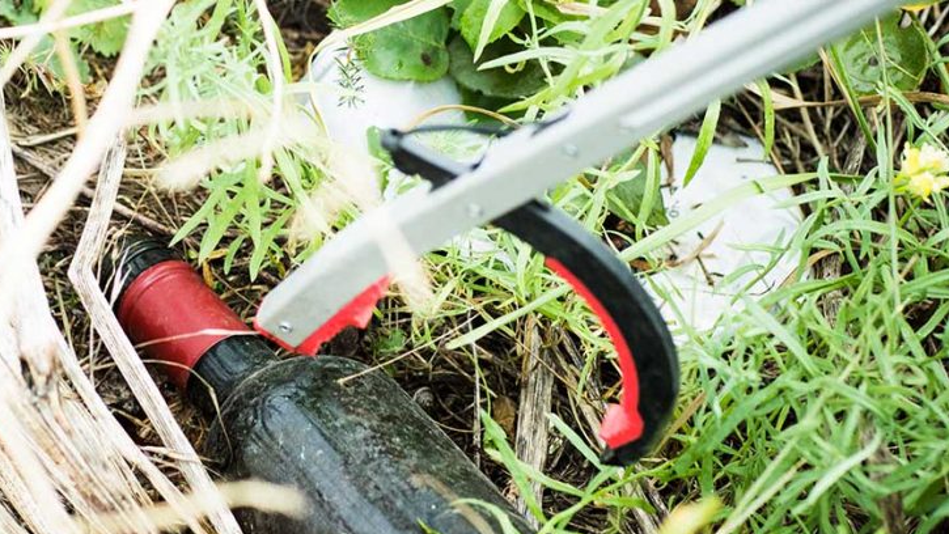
farther from camera (the red rubber gripping pad near x=630, y=405 vs the red bottle cap): red bottle cap
range the red rubber gripping pad near x=630, y=405 to pixel x=231, y=106 (centimetres): 15.9
camera range to pixel x=231, y=106 (centimetres): 48.8
depth at pixel x=206, y=354 (centimetres): 51.5
pixel x=765, y=37 depth (from camera) (centimetres): 38.2
measured depth of pixel x=550, y=363 (centimetres): 56.8
